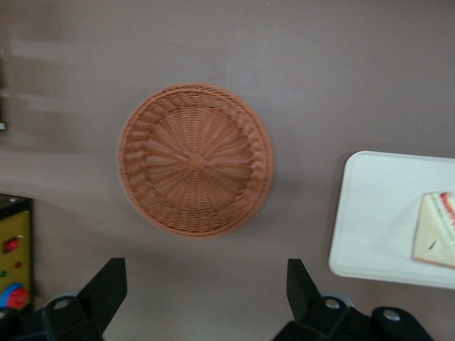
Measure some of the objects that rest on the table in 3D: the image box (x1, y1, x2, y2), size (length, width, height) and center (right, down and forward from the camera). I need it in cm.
- round wicker basket: [118, 83, 273, 238], [28.4, 28.2, 5.9], [-6.1, -1.5, 54.0] cm

